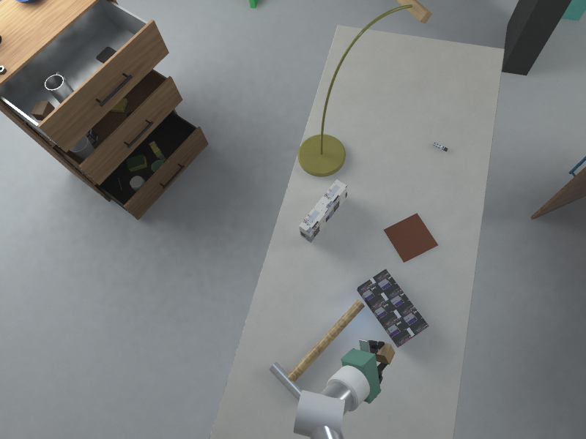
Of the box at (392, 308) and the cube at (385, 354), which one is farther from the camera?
The box.
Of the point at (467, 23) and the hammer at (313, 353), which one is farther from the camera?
The point at (467, 23).
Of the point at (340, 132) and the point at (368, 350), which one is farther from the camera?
The point at (340, 132).
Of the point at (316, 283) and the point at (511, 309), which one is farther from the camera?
The point at (511, 309).
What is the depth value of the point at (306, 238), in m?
1.24 meters.
